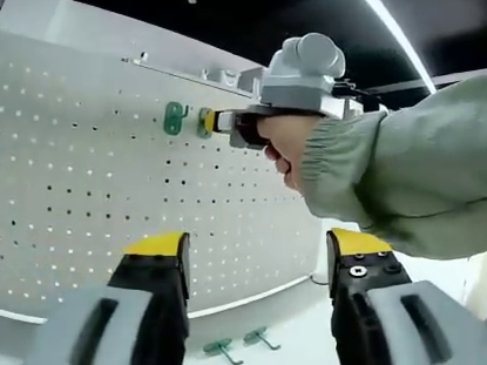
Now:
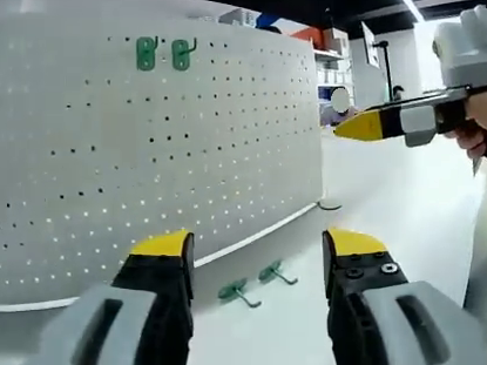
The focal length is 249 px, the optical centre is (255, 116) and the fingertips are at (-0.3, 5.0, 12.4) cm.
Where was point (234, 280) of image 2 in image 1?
[219, 339]
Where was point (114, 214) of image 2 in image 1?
[106, 244]
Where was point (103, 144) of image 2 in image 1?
[104, 173]
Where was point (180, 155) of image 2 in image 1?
[174, 200]
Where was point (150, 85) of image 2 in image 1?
[157, 125]
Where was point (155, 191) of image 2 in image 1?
[148, 229]
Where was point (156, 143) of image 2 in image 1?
[154, 183]
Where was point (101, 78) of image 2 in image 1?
[112, 107]
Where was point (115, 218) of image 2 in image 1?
[106, 248]
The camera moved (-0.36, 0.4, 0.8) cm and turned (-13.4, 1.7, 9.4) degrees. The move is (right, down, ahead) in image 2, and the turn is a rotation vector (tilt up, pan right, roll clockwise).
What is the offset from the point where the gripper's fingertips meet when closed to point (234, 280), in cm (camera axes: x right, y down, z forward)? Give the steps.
Match in image 1: (219, 339)
Lens distortion: too large to triangulate
Depth by eye ≈ 28.7 cm
Right of the camera ≈ -3.0 cm
Down from the camera ≈ 22.5 cm
From the fingertips = (right, down, depth) - fingertips = (-3.0, 22.5, 28.7) - (-0.3, 5.0, 12.4) = (-2.7, 17.5, 16.3) cm
Between the fingers? no
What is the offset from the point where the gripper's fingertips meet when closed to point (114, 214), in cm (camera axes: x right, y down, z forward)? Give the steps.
Match in image 1: (106, 244)
Lens distortion: too large to triangulate
Depth by eye ≈ 25.2 cm
Right of the camera ≈ -17.3 cm
Down from the camera ≈ 11.9 cm
From the fingertips = (right, down, depth) - fingertips = (-17.3, 11.9, 25.2) - (-0.3, 5.0, 12.4) = (-17.0, 6.9, 12.8) cm
Between the fingers? no
